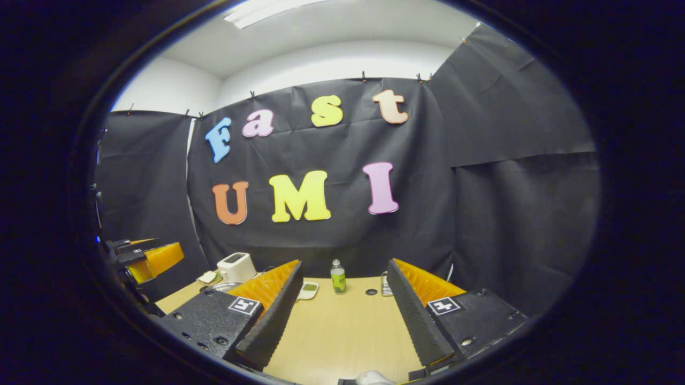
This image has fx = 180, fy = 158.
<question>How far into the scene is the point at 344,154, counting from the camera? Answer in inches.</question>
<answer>38.1 in</answer>
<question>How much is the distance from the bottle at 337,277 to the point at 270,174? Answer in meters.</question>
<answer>0.780 m</answer>
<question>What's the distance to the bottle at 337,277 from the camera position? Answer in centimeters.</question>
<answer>67.0 cm</answer>
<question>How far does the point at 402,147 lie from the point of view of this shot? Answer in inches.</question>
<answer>35.9 in</answer>
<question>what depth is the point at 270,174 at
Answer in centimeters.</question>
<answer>99.3 cm</answer>
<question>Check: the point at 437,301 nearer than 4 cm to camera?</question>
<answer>no</answer>
